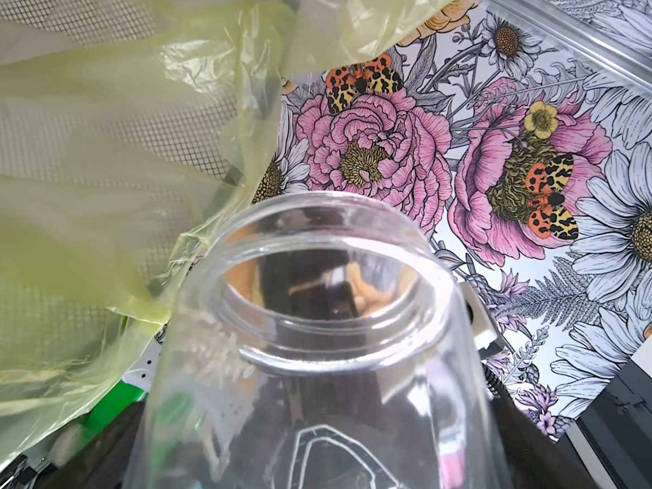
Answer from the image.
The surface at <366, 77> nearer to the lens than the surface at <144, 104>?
no
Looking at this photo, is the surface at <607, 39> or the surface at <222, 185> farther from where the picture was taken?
the surface at <607, 39>
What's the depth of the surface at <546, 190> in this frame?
0.729 metres
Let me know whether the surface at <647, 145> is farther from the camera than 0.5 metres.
yes
